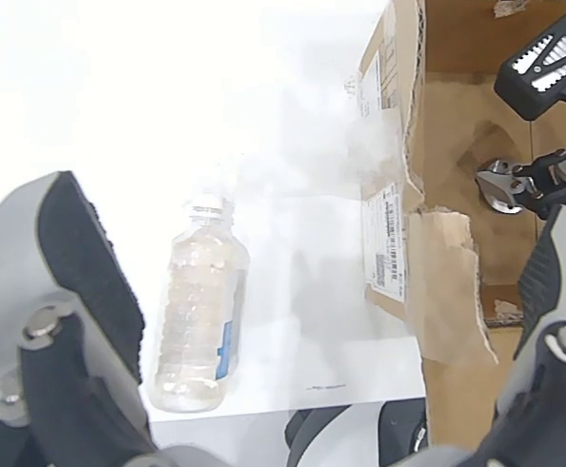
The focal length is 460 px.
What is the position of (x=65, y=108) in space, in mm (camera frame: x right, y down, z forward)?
(-195, -111, 408)

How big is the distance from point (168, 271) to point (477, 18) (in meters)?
0.330

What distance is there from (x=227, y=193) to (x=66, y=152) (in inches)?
5.80

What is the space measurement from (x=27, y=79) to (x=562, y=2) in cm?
44.5

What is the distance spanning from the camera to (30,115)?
16.10 inches

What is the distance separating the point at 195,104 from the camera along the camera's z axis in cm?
41.5

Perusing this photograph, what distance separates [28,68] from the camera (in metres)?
0.407

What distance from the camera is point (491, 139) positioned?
422 millimetres

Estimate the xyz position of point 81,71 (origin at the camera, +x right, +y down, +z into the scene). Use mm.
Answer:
(-182, -145, 408)

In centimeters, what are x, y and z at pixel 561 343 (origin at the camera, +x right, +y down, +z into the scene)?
(5.1, 2.0, 8.1)

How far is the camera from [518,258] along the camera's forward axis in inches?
16.99

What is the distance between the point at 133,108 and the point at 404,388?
36.8 centimetres

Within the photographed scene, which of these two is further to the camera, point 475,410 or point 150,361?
point 150,361

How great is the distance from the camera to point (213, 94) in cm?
41.6

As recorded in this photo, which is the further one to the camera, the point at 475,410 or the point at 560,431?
the point at 475,410

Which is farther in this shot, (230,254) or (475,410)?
(230,254)

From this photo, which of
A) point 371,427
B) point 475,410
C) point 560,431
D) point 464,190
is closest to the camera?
point 560,431

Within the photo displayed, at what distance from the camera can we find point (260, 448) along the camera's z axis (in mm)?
1006

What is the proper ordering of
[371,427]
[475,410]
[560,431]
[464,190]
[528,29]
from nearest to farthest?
[560,431] → [475,410] → [528,29] → [464,190] → [371,427]

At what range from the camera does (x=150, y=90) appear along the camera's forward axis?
412 millimetres

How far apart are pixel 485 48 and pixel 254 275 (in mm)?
296

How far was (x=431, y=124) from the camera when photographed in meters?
0.419

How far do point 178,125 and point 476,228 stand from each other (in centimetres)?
29.6
